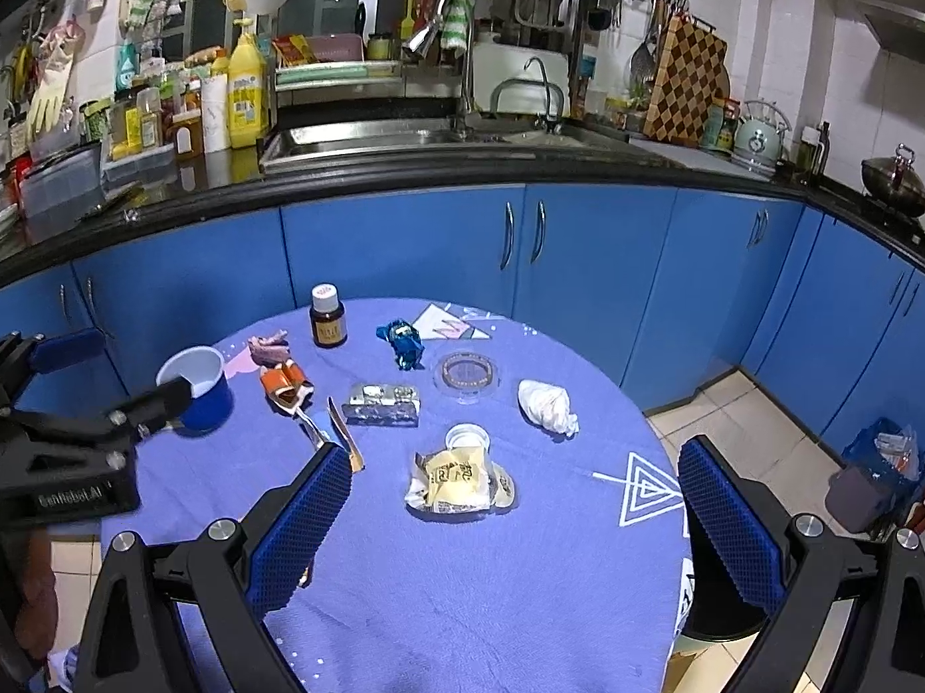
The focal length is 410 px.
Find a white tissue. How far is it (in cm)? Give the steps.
Pixel: (545, 403)
Edge pixels: (517, 397), (576, 416)
Size in the image = sqrt((576 - 517)**2 + (416 - 397)**2) = 62 px
Actual size ~ 6.3 cm
Distance = focal length * actual size / size in the image = 410 * 6.3 / 62 = 41.7 cm
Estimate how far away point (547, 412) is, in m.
0.390
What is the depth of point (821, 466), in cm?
107.9
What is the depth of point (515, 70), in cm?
92.5
